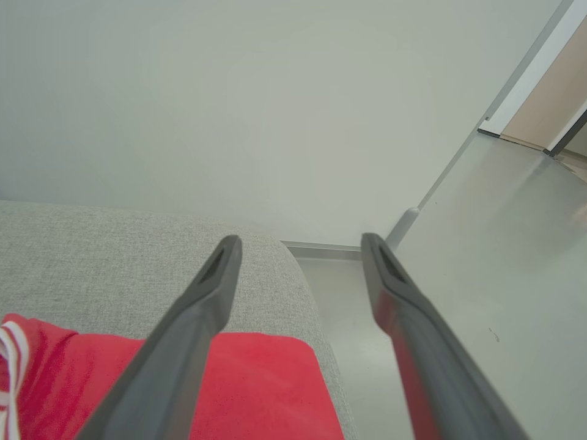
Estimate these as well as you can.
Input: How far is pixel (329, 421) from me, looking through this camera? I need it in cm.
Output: 21.2 centimetres
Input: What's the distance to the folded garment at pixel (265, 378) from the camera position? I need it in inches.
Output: 8.2 inches
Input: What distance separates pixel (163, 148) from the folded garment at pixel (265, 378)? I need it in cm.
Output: 48.2 centimetres
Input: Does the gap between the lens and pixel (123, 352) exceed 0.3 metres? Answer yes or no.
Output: no
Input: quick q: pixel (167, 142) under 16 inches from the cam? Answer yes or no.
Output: no
